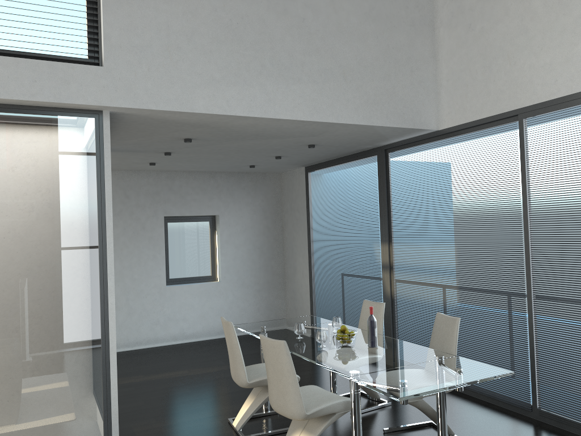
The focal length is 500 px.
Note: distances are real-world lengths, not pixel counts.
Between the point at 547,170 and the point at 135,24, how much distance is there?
354cm

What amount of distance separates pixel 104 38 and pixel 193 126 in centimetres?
110

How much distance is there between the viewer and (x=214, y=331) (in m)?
8.15

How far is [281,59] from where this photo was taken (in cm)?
450

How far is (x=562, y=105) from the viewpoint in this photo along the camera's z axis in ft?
13.3

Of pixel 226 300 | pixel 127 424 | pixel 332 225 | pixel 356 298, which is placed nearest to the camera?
pixel 127 424

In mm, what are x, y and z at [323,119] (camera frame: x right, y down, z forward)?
(303, -914, 4672)

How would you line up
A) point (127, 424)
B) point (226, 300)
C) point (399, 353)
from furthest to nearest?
1. point (226, 300)
2. point (127, 424)
3. point (399, 353)

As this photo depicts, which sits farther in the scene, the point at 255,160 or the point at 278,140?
the point at 255,160

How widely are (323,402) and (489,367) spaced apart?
116 centimetres

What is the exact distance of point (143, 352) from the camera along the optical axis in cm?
738

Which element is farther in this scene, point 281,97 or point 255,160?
point 255,160

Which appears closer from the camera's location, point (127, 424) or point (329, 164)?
point (127, 424)

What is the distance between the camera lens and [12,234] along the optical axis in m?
3.64

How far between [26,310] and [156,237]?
4148 millimetres

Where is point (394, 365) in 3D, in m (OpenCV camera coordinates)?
(0.72, 1.03, 3.50)

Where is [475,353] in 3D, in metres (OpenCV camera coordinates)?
(1.81, 1.33, 4.94)

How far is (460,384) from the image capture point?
305 cm

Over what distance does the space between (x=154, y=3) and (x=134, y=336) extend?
517cm

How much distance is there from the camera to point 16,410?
3.61 meters

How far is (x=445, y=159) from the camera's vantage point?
5220 mm

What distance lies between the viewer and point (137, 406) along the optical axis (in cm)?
503

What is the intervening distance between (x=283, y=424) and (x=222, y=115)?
9.00 ft
